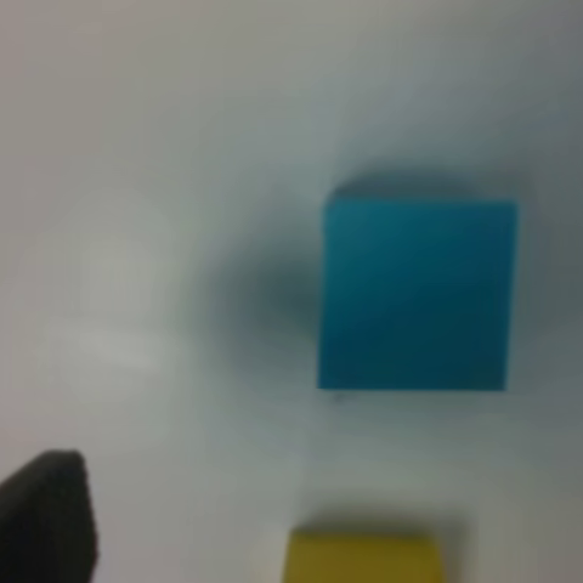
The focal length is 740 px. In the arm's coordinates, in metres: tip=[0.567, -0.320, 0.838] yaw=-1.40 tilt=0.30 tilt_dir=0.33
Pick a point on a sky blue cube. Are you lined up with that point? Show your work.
Sky blue cube: pixel (420, 270)
Going straight down, the gripper lands at: (351, 384)
Gap right in the picture ~ 0.013 m
Gap up in the picture ~ 0.031 m
Picture right, in the arm's axes = (cos(yaw), sin(yaw)) = (cos(-1.40), sin(-1.40)) = (0.170, -0.985)
Picture up, in the arm's axes = (-sin(yaw), cos(yaw)) = (0.985, 0.170)
Move = gap right * picture right + gap up * picture up = 0.013 * (0.170, -0.985) + 0.031 * (0.985, 0.170) = (0.033, -0.008) m
Goal = tip + move = (0.567, -0.320) + (0.033, -0.008) = (0.600, -0.328) m
Length of the move = sqrt(0.033**2 + (-0.008)**2) = 0.034 m
Lined up (within 0.02 m)? 0.034 >= 0.02, so no
